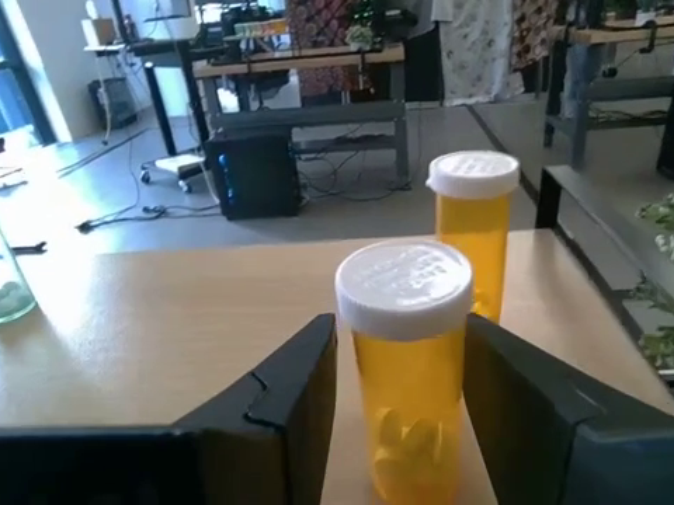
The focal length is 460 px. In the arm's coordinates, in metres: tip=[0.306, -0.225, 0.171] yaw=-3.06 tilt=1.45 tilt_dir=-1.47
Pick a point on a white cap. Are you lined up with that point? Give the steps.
White cap: pixel (403, 278)
Where the gripper would land if lowered straight down: (405, 330)
Error right in the picture ≈ 0.000 m
Error up in the picture ≈ -0.009 m, ignoring height (the point only appears above the landing spot because of the viewpoint)
Picture right, in the arm's axes = (cos(yaw), sin(yaw)) = (cos(-3.06), sin(-3.06)) = (-0.997, -0.082)
Picture up, in the arm's axes = (-sin(yaw), cos(yaw)) = (0.082, -0.997)
Move = error right × picture right + error up × picture up = 0.000 × (-0.997, -0.082) + (-0.009) × (0.082, -0.997) = (-0.001, 0.009) m
Goal = tip + move = (0.306, -0.225) + (-0.001, 0.009) = (0.305, -0.216) m
Length of the move = √((-0.001)² + 0.009²) = 0.009 m
Lined up (within 0.02 m)? 0.009 < 0.02, so yes
